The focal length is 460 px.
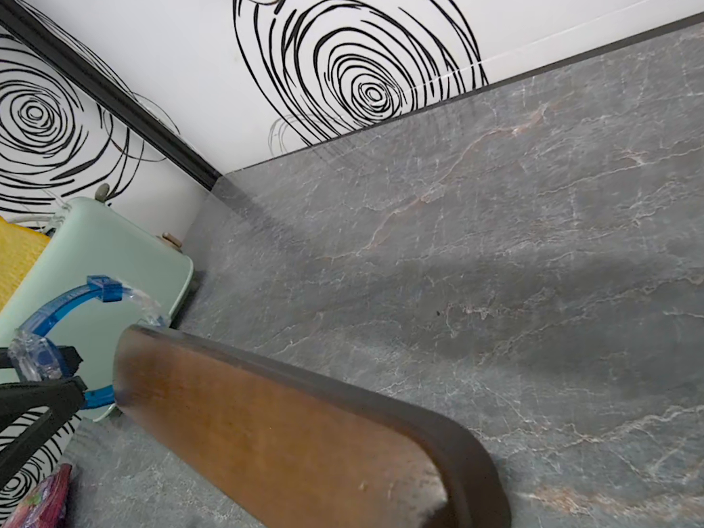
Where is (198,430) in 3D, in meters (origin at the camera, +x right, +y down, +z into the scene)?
(-0.059, 0.061, 0.181)

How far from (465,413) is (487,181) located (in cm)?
18.7

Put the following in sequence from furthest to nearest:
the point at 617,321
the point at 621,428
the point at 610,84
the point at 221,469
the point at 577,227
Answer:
the point at 610,84 → the point at 577,227 → the point at 617,321 → the point at 621,428 → the point at 221,469

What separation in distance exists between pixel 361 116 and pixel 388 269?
0.28m

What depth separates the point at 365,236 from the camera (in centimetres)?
45.0

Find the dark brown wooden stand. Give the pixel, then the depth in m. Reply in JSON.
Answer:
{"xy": [301, 459], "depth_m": 0.130}

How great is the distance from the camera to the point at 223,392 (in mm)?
170

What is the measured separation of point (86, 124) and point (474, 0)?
638 millimetres

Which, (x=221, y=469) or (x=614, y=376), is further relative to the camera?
(x=614, y=376)

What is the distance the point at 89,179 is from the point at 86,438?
0.38m

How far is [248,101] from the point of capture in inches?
27.10

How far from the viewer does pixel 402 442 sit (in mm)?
105

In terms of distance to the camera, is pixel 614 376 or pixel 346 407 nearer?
pixel 346 407

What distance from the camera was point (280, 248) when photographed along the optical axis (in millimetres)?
555

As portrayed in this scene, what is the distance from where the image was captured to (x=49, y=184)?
2.470 ft

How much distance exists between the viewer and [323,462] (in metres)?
0.12

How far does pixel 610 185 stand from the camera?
0.29 metres

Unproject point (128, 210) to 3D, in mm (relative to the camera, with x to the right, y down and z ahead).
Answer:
(-367, -78, 819)
